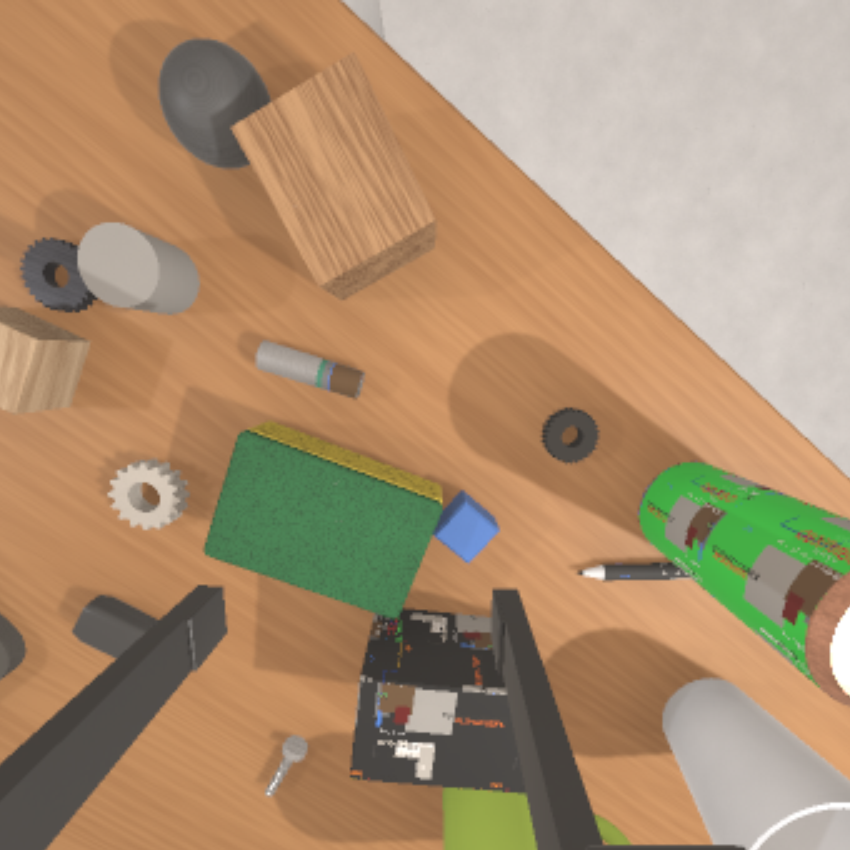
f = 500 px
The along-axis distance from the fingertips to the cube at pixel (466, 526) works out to 13.5 centimeters.
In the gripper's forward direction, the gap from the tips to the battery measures 14.2 centimeters.
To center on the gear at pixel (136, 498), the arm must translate left.
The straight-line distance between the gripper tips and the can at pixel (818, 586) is 13.7 centimeters.
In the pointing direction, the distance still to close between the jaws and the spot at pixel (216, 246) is 15.4 centimeters.
